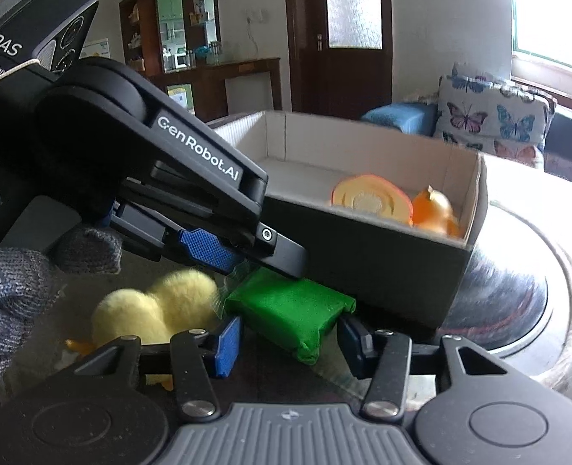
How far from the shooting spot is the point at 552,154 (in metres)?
1.17

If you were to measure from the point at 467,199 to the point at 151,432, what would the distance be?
0.31 metres

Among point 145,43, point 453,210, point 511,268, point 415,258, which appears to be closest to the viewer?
point 415,258

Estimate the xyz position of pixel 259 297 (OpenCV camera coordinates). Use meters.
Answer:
(-0.013, 0.031, 0.148)

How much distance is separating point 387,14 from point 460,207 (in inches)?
76.97

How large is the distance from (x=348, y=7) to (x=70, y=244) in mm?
2687

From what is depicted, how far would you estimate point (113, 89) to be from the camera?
0.08 metres

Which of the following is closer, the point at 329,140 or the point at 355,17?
the point at 329,140

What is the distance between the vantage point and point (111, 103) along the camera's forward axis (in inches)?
2.96

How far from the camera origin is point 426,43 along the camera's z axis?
5.026 ft

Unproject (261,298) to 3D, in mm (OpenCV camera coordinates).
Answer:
(-12, 32, 147)

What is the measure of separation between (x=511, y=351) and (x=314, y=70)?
2.64 meters

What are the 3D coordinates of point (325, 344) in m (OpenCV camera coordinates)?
(0.025, 0.071, 0.189)

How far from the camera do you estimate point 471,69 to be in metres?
1.31

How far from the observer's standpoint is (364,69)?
81.68 inches

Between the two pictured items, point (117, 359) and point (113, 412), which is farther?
point (117, 359)

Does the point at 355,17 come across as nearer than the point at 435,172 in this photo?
No

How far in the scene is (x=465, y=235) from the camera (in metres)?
0.17

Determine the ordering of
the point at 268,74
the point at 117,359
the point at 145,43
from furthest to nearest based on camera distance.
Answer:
the point at 145,43 → the point at 268,74 → the point at 117,359

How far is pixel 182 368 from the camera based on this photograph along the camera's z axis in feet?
0.23

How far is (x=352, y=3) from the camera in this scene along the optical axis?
6.414 feet

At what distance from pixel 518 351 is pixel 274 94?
2.65 metres

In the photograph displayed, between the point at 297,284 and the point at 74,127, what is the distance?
121 mm
